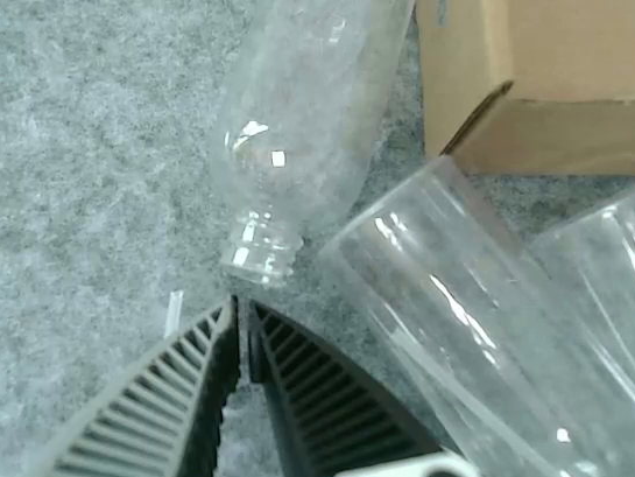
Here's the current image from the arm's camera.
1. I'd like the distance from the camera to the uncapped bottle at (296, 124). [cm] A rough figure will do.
16 cm
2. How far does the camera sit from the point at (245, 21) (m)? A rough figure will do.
0.18 m
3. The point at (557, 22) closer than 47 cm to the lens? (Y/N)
Y
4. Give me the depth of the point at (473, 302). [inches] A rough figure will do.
6 in
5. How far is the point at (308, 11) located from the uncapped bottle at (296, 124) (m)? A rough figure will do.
0.04 m
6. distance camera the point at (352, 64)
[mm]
174 mm
